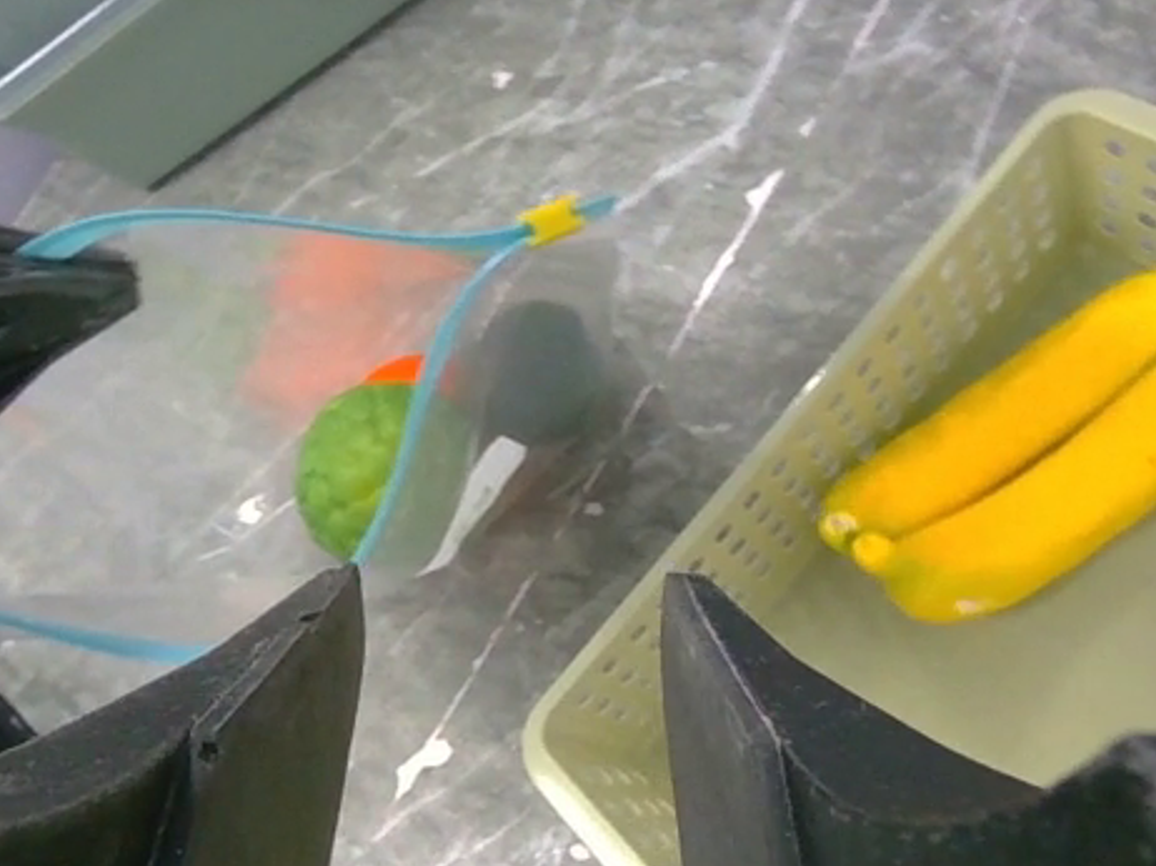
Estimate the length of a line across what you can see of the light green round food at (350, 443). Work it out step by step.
True size ≈ 6.0 cm
Edges: (321, 545), (367, 386)
Size in the image = √((367 - 321)² + (545 - 386)²) = 166 px
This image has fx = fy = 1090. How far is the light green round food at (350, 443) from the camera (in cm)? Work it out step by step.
Depth = focal length × true size / size in the image = 1090 × 6.0 / 166 = 39.4 cm
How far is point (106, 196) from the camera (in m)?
0.712
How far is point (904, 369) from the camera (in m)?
0.383
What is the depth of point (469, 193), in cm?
57.2
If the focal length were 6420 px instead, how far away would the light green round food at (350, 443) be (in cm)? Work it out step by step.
Depth = focal length × true size / size in the image = 6420 × 6.0 / 166 = 232.0 cm
